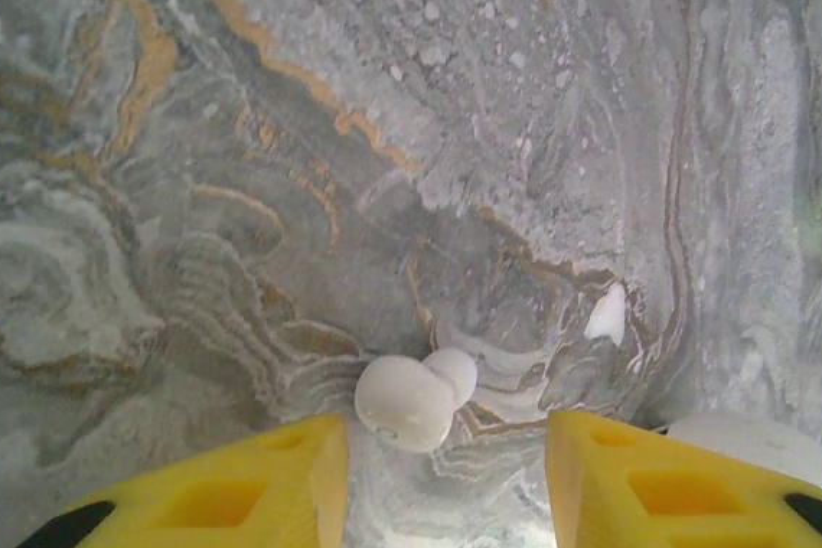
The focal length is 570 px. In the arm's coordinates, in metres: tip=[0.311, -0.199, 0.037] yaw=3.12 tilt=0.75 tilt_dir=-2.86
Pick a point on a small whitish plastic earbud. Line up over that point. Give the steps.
Small whitish plastic earbud: pixel (407, 400)
Where the gripper would land: (399, 412)
Offset right in the picture ~ 0.001 m
Offset up in the picture ~ 0.001 m
Picture right, in the arm's axes = (cos(yaw), sin(yaw)) = (cos(3.12), sin(3.12)) = (-1.000, 0.022)
Picture up, in the arm's axes = (-sin(yaw), cos(yaw)) = (-0.022, -1.000)
Move = offset right * picture right + offset up * picture up = 0.001 * (-1.000, 0.022) + 0.001 * (-0.022, -1.000) = (-0.001, -0.001) m
Target = tip + move = (0.311, -0.199) + (-0.001, -0.001) = (0.310, -0.200) m
Distance to move = sqrt((-0.001)**2 + (-0.001)**2) = 0.001 m
Lined up already (within 0.02 m)? 0.001 < 0.02, so yes
